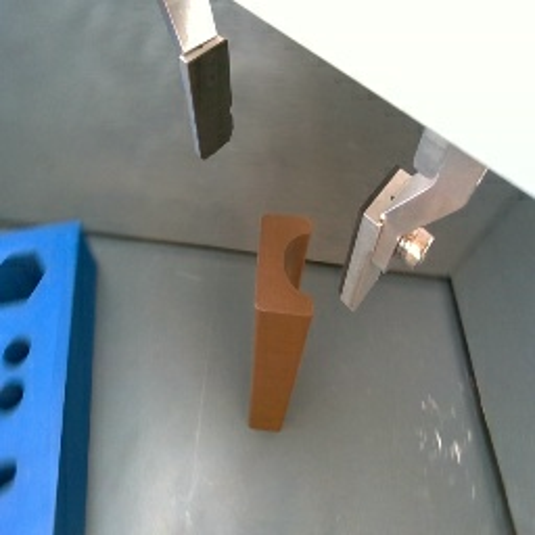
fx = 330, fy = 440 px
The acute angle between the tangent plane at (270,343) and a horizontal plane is 90 deg.
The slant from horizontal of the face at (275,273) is 1 deg.
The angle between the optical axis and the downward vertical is 36 deg.
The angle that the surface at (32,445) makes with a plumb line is 89 deg.
